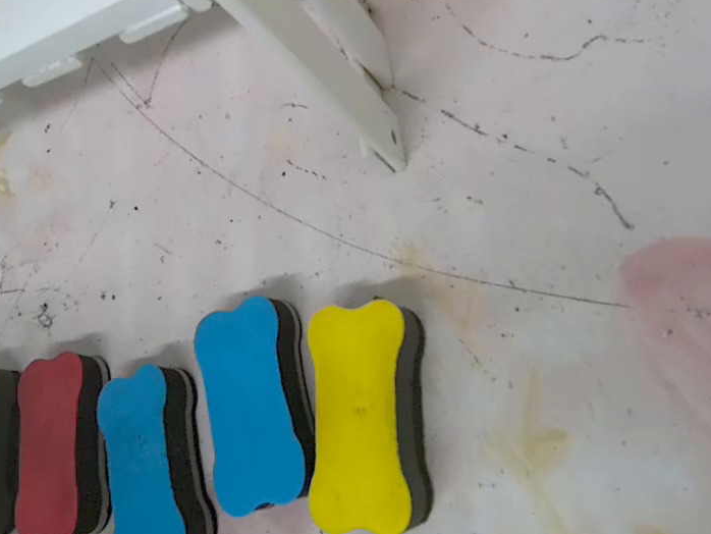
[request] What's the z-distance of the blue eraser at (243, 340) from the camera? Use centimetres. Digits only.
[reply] 26.4
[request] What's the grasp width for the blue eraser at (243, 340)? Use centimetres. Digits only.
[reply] 3.9
